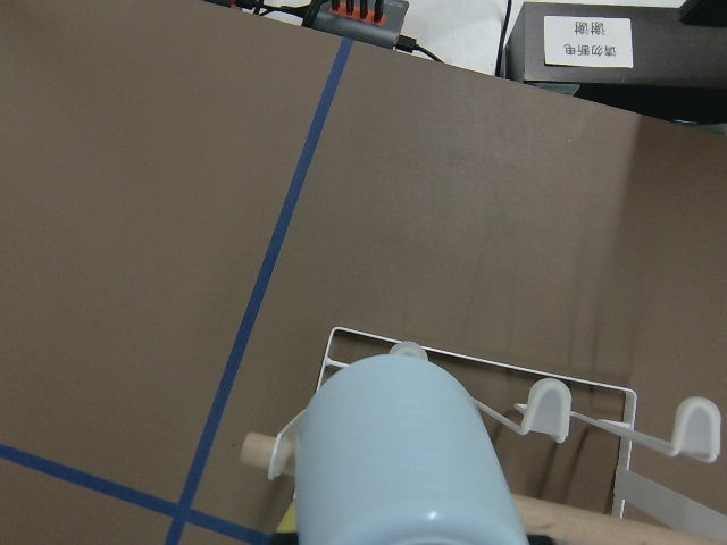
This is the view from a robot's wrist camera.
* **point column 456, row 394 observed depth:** 164 mm
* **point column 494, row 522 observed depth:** 120 mm
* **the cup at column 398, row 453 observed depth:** 131 mm
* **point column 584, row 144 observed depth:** 427 mm
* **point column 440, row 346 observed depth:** 402 mm
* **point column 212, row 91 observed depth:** 441 mm
